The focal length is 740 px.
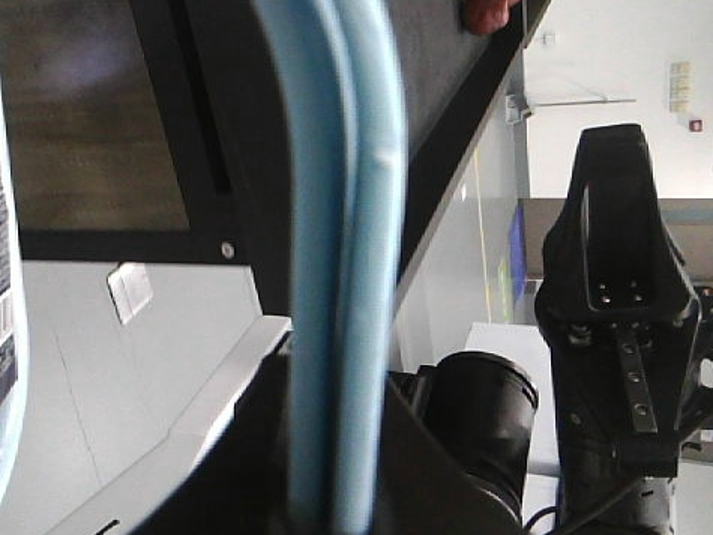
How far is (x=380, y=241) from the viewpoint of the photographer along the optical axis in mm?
77

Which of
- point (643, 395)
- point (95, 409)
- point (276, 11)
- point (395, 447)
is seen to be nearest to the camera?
point (276, 11)

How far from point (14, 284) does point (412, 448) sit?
6.72 inches

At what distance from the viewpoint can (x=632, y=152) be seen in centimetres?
30.9

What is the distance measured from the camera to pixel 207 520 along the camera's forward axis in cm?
7.3

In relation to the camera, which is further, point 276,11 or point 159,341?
point 159,341

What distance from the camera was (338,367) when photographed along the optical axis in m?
0.08

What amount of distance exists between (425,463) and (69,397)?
1.57 meters

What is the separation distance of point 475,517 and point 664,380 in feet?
0.84

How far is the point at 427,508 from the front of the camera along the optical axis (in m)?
0.08

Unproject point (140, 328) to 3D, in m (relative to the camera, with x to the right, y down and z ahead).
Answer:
(-0.497, 0.140, 1.691)

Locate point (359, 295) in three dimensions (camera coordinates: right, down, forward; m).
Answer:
(0.000, 0.003, 0.079)

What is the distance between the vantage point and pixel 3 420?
0.741 ft

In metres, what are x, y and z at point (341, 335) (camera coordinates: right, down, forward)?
(-0.002, 0.007, 0.080)

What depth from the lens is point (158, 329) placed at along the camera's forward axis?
5.776 feet

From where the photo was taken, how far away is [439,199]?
0.92 metres

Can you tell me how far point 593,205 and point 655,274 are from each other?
36 mm

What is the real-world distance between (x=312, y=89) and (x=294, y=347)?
28 mm

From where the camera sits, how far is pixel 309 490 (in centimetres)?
8.1

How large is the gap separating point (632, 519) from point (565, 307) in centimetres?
12.6

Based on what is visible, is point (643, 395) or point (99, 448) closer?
point (643, 395)

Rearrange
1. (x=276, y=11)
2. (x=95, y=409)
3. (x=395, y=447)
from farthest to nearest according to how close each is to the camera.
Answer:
(x=95, y=409) → (x=395, y=447) → (x=276, y=11)

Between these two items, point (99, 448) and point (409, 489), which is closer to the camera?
point (409, 489)
